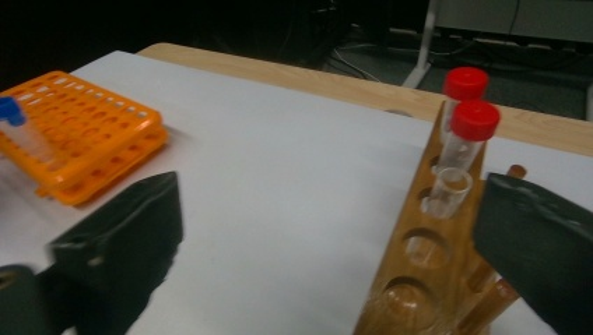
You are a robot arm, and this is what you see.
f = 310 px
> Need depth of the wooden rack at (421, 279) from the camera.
Maybe 136 mm.
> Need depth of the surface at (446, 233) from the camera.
Maybe 150 mm.
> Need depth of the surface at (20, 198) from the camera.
Maybe 320 mm.
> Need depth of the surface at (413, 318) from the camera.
Maybe 125 mm.
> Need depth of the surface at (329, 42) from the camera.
Maybe 1839 mm.
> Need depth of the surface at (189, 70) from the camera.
Maybe 504 mm.
